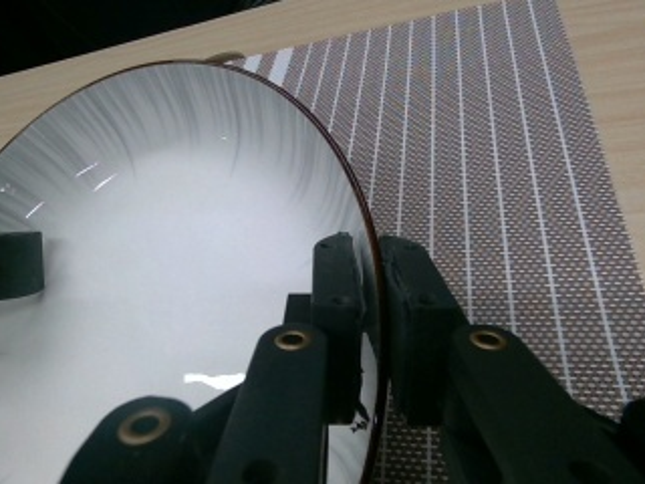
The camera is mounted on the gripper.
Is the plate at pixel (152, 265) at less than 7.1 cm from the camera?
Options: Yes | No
No
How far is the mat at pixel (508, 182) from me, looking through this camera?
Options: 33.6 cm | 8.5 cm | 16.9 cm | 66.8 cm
16.9 cm
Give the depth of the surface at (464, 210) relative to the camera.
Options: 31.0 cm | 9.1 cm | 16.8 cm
16.8 cm
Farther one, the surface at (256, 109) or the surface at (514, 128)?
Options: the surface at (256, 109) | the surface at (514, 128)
the surface at (514, 128)
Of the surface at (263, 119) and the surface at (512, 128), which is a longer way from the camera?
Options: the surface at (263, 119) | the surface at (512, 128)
the surface at (512, 128)
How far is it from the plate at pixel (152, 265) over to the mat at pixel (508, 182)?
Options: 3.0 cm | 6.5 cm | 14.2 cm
14.2 cm
